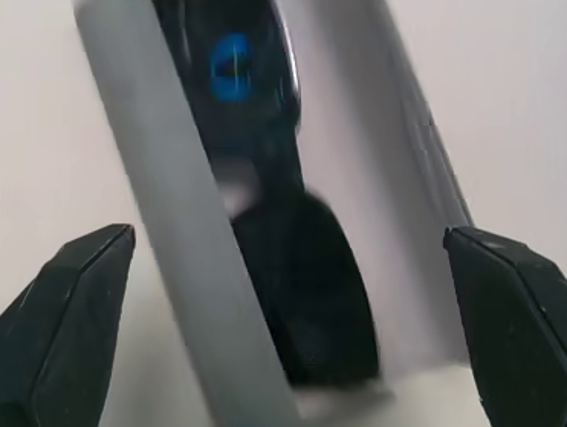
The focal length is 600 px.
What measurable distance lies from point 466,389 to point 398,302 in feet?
0.139

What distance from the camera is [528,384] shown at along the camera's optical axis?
0.095m

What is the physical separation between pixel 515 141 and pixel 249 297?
14.7 cm

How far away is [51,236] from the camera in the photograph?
0.183 meters

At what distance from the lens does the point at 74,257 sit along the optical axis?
103 mm

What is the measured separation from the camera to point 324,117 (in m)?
0.227

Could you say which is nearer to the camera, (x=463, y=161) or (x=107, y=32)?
(x=107, y=32)

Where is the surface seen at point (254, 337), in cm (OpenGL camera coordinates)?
(-0.9, -3.6, -17.6)

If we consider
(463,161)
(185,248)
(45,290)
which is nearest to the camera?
(45,290)

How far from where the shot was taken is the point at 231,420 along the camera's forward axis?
17.8 centimetres

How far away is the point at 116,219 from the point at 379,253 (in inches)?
3.79

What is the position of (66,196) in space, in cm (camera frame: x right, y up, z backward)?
(-6.9, 0.5, -18.7)

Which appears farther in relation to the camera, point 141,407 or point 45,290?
point 141,407

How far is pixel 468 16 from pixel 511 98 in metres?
0.040

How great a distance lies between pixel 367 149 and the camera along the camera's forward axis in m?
0.223

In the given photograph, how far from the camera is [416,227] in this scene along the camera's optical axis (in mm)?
212

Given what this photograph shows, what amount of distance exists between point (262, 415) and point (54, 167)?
0.099 metres

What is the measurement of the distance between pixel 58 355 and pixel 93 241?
3.2 cm

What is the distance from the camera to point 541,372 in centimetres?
9.2

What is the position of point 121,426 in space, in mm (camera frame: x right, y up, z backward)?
(-50, -65, -183)

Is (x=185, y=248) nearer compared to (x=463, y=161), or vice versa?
(x=185, y=248)

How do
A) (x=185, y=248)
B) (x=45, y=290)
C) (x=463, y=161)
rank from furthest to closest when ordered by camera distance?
(x=463, y=161) > (x=185, y=248) > (x=45, y=290)

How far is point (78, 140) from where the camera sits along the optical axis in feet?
0.629
